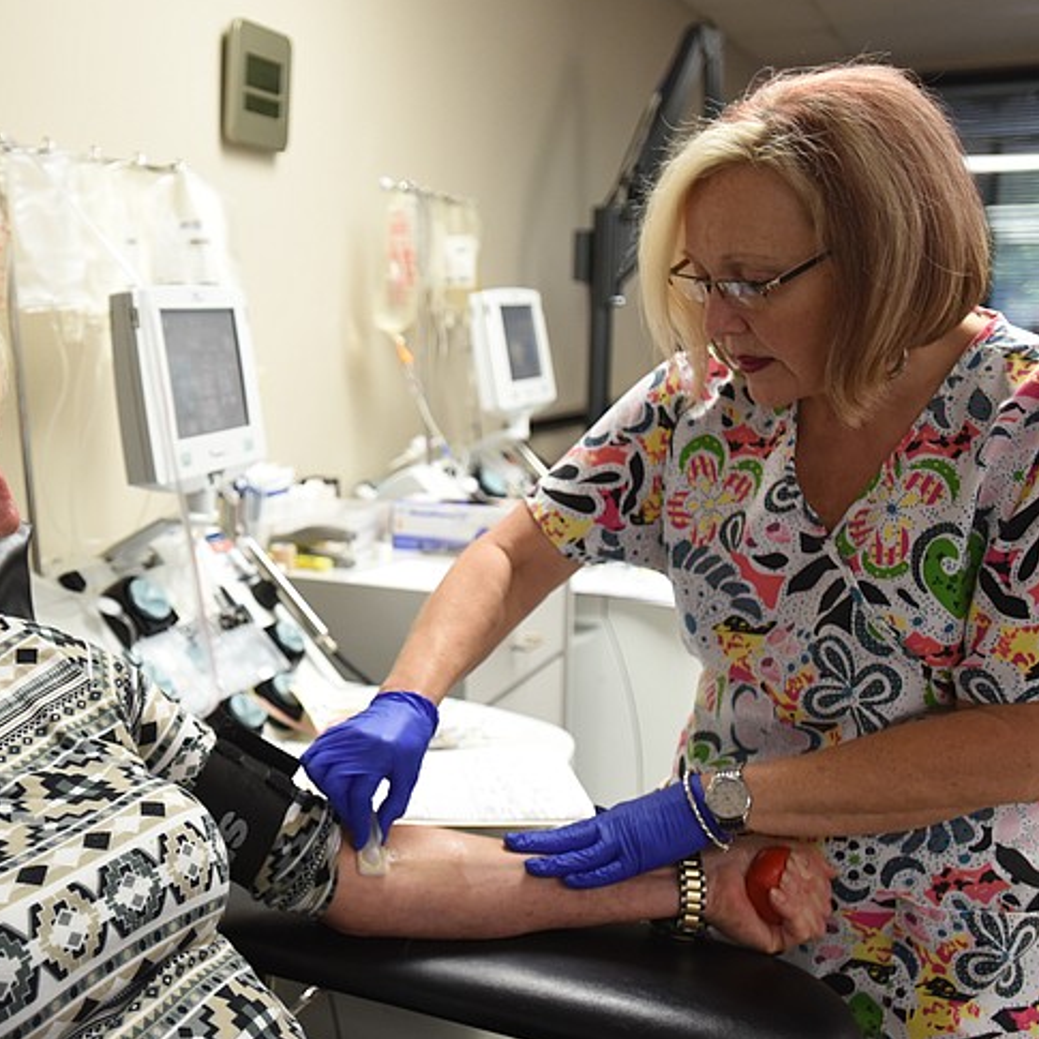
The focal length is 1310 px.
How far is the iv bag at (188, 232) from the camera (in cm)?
206.6
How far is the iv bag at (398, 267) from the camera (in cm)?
300.0
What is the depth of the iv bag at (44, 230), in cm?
182.6
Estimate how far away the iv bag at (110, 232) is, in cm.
194.3
